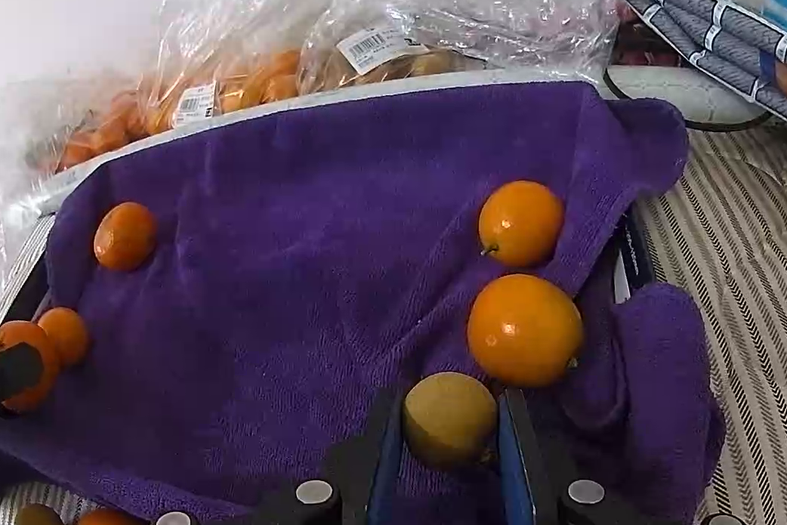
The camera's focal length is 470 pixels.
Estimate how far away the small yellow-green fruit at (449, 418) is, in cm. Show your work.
Physical size ~ 2.3 cm
Endpoints: (445, 372), (455, 465)
Apparent size = sqrt((455 - 445)**2 + (465 - 372)**2) = 94 px
Depth = focal length * physical size / apparent size = 470 * 2.3 / 94 = 11.5 cm
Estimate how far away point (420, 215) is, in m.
0.203
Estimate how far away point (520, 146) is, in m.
0.211
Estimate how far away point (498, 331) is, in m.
0.131
